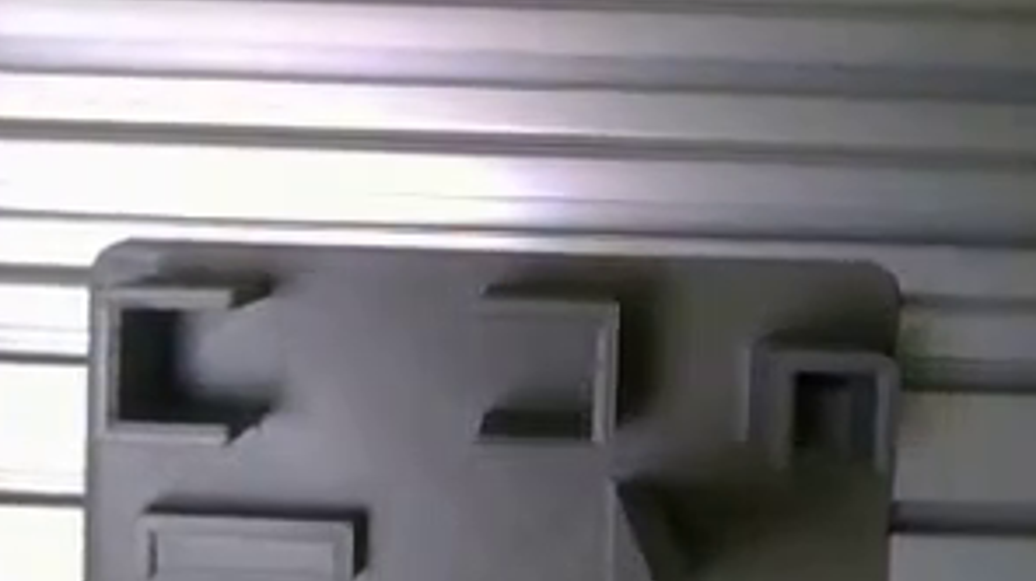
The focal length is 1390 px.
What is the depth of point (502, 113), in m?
0.376
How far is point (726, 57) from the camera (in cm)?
37.5
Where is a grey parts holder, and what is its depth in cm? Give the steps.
Pixel: (362, 460)
Opposite edges: (90, 532), (884, 550)
Size in pixels = √((884 - 90)² + (550 - 532)²) = 794 px
Real size ≈ 21.4 cm
Distance from the camera = focal length · real size / size in pixels = 1390 · 21.4 / 794 = 37.5 cm
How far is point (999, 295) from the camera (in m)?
0.376
